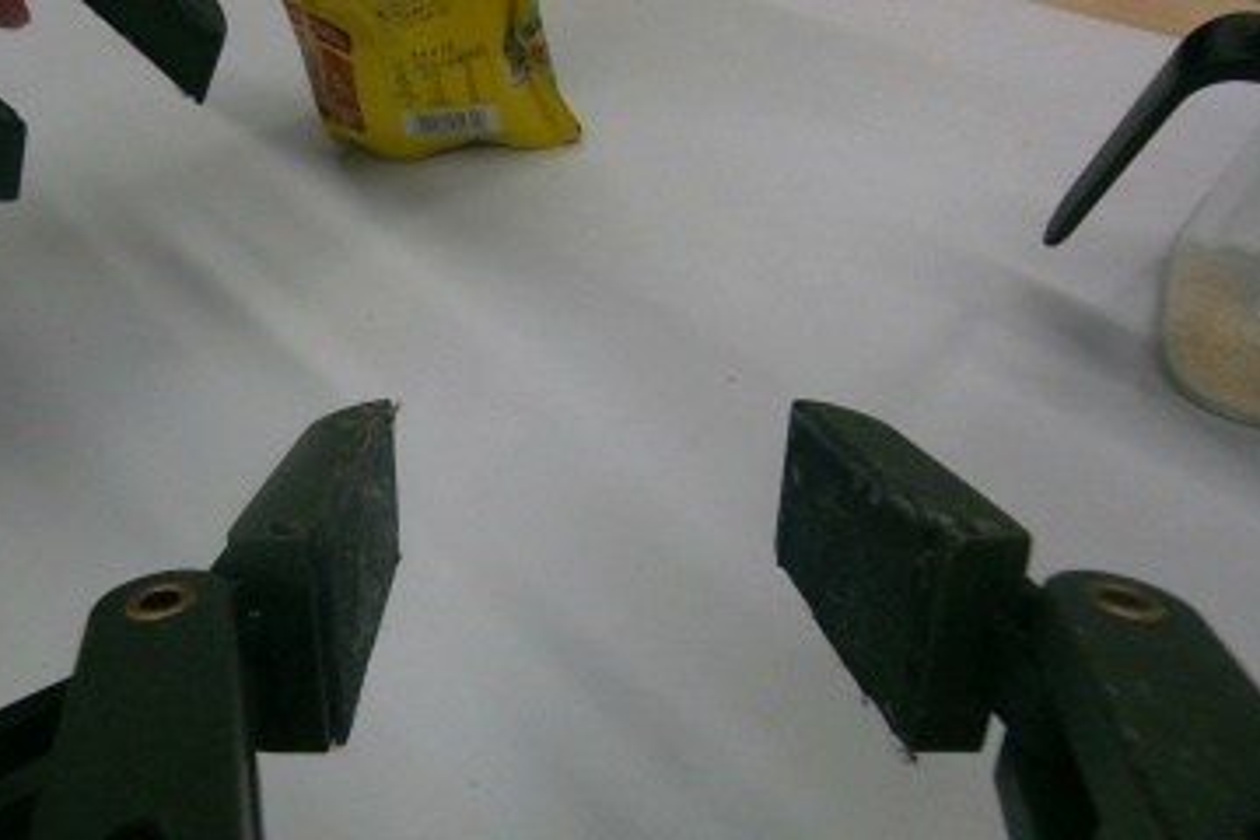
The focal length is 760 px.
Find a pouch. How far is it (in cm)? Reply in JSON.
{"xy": [428, 68], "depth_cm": 24.9}
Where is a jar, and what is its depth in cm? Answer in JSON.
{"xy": [1226, 299], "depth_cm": 20.1}
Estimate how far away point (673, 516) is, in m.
0.187
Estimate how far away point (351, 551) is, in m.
0.080
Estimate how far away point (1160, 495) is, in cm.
17.4
